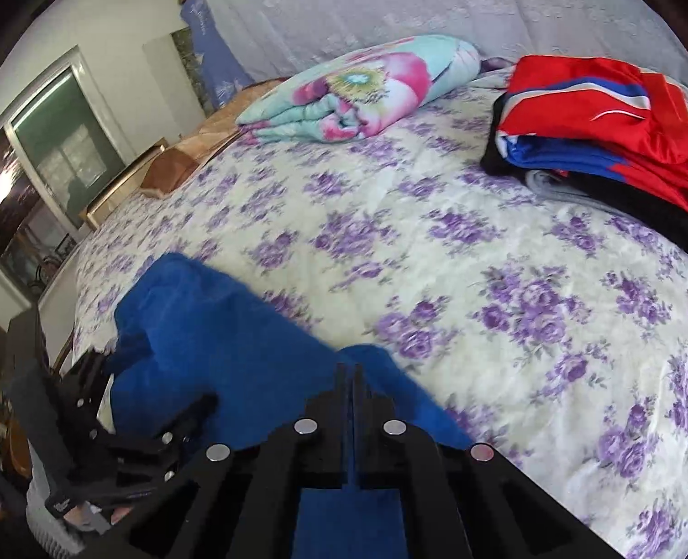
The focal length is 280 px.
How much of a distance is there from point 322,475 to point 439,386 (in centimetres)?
10.4

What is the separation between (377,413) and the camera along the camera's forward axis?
0.272ft

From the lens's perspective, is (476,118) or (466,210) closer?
(466,210)

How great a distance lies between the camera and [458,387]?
0.139 metres

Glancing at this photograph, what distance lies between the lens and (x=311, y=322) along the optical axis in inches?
7.89

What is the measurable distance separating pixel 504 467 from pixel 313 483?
0.165ft

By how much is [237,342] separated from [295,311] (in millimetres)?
54

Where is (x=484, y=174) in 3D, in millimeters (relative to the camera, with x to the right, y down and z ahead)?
(145, -112, 253)

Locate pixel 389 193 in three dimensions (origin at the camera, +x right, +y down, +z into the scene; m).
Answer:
(0.046, -0.088, 0.275)

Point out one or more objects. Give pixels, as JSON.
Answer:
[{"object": "red garment", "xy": [622, 108]}]

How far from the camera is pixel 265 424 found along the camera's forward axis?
142 mm

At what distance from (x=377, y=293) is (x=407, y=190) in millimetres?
129

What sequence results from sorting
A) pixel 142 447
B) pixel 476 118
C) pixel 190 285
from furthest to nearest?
pixel 476 118 → pixel 190 285 → pixel 142 447

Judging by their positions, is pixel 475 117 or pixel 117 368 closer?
pixel 117 368

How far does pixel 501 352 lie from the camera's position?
0.463 feet

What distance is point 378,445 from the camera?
0.069 meters

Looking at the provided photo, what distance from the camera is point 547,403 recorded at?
0.110m

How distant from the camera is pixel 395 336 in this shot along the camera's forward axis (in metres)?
0.173
